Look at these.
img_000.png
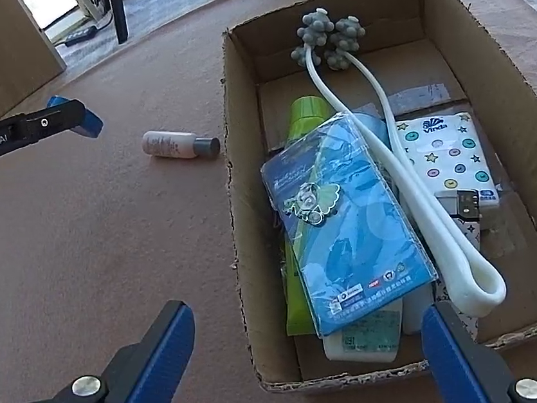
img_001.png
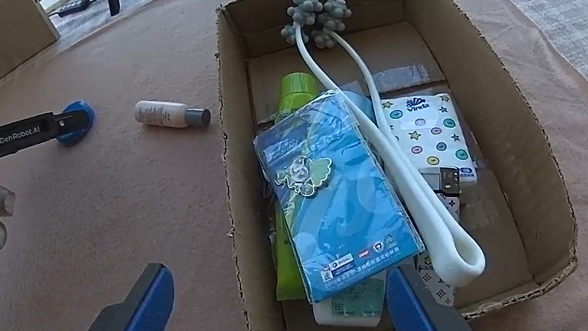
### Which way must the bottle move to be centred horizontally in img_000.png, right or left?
right

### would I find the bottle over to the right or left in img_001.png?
left

